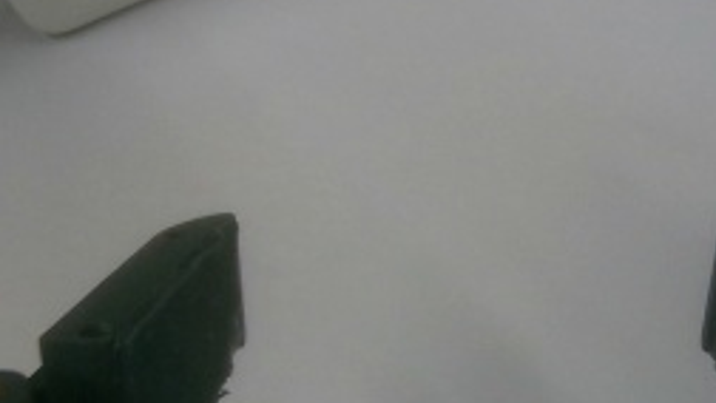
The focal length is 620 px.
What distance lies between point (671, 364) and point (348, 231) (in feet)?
0.387

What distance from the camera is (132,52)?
325 millimetres

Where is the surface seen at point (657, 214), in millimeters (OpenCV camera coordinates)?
(108, 5, 212)

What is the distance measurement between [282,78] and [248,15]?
59mm

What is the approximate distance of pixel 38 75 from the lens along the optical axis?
324 mm

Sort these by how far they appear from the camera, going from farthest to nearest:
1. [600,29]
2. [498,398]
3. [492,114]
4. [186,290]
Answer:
[600,29], [492,114], [498,398], [186,290]

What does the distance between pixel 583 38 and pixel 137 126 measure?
0.684 ft

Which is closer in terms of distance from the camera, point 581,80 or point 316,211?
point 316,211

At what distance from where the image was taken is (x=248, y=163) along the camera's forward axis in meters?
0.262

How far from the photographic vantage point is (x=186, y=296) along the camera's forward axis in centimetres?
8.1

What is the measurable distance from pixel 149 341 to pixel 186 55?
0.268m

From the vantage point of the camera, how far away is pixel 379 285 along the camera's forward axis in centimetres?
21.4

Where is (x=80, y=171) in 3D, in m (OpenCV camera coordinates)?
(-0.117, -0.013, 0.274)

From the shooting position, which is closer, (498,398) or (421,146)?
(498,398)

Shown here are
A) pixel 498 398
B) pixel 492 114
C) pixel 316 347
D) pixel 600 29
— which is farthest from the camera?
pixel 600 29

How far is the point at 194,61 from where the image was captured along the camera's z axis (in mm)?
313

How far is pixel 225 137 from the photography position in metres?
0.275

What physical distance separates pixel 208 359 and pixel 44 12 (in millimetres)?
302

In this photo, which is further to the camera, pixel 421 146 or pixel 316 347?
pixel 421 146

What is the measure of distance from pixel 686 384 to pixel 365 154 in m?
0.144

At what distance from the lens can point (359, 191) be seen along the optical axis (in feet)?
0.794

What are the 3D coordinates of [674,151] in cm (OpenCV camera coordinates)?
(12.3, -1.9, 22.9)

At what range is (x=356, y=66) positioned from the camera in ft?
0.958
